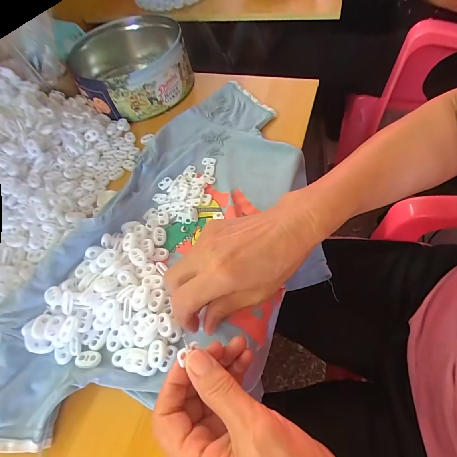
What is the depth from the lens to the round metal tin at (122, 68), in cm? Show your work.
Edges: (67, 67), (191, 67)
True size across the line of sight ≈ 21.0 cm
Apparent size = 191 - 67 = 124 px
Focal length ≈ 290 px
Depth = focal length * true size / apparent size = 290 * 21.0 / 124 = 49.1 cm
